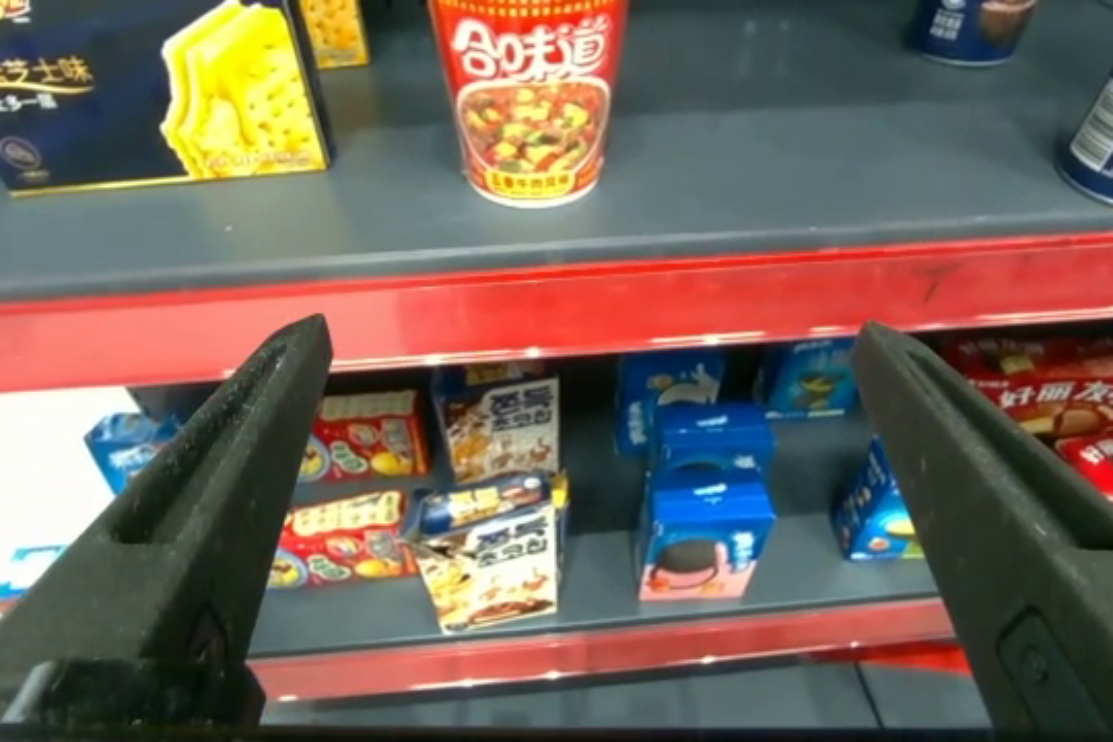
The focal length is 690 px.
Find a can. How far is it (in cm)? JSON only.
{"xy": [530, 50], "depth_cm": 26.2}
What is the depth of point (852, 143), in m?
0.37
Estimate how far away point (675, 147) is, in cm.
36.4
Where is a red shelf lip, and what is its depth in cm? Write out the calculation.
Position in the image: (627, 306)
Edges: (534, 268), (540, 354)
Size in pixels = sqrt((540 - 534)**2 + (354 - 268)**2) = 86 px
Real size ~ 3.9 cm
Depth = focal length * real size / size in pixels = 690 * 3.9 / 86 = 31.3 cm
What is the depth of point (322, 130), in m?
0.34
